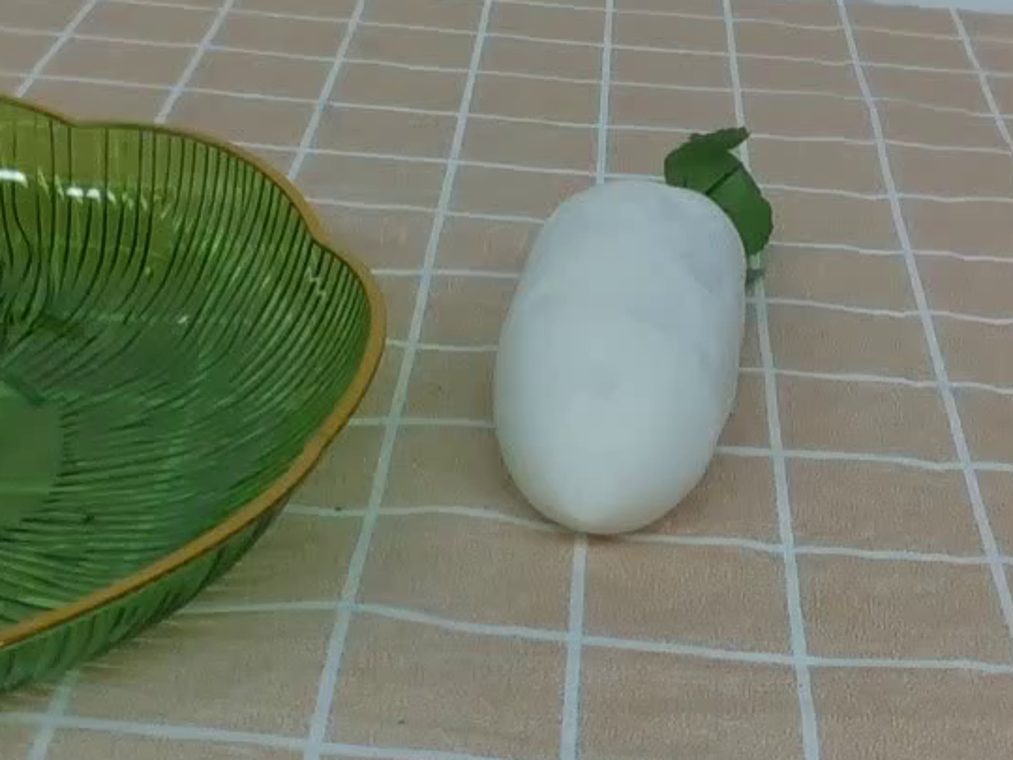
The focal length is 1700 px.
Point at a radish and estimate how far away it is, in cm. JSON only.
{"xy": [618, 342], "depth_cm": 37.0}
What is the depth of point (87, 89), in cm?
56.5
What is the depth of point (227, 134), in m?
0.543
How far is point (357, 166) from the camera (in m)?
0.532
